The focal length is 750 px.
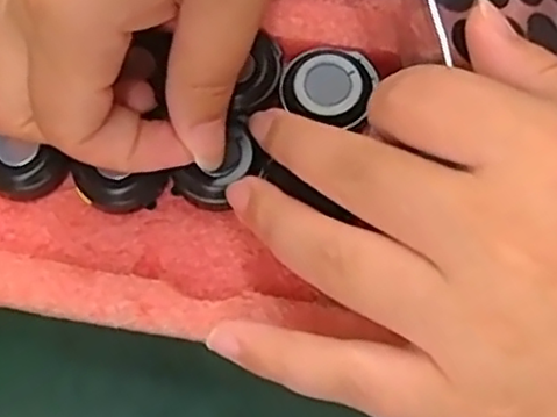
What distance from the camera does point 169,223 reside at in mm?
234

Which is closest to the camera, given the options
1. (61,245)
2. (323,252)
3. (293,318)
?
(323,252)

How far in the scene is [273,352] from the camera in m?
0.186

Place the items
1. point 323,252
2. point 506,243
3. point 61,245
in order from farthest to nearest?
point 61,245
point 323,252
point 506,243

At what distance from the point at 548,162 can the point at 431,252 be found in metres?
0.032

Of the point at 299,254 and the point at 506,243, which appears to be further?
the point at 299,254

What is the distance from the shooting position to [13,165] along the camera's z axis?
0.741 ft

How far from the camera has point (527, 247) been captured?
16.3 cm

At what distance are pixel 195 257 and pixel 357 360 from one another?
0.070m

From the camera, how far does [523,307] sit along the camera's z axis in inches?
6.48

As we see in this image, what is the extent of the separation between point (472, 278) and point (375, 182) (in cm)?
3.3

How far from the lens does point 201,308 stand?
0.211 m

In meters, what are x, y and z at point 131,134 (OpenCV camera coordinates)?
(-0.042, -0.021, 0.212)

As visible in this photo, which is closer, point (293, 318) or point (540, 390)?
point (540, 390)

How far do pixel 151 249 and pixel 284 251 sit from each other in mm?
54

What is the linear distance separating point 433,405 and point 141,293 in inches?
3.34

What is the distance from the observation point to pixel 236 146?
0.229 m

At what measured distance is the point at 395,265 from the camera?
0.179 meters

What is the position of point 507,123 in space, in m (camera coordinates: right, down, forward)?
(0.050, -0.019, 0.167)

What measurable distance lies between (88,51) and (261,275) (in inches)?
3.41

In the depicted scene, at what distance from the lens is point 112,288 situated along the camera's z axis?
21.2cm

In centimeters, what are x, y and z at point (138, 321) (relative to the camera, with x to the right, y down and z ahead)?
(-4.0, 3.2, 21.1)
